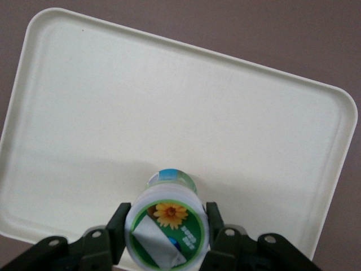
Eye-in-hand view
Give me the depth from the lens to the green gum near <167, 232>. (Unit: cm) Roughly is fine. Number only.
13
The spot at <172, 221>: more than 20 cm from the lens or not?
no
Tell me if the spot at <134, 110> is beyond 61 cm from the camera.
no
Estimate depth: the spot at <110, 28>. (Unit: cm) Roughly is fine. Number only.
25
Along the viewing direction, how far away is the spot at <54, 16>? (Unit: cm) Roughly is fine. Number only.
25
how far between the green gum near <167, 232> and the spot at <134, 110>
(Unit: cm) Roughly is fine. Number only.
16
